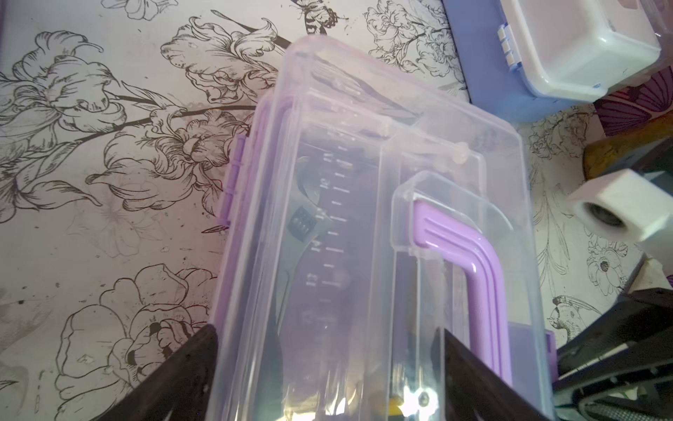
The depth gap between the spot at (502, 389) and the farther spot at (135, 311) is 0.095 m.
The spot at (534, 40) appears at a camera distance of 0.255 m.
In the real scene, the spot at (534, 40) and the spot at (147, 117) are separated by 0.387 m, point to point.
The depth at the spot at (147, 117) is 0.185 m.
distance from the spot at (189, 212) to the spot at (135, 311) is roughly 0.069 m
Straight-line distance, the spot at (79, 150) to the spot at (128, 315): 0.113 m.
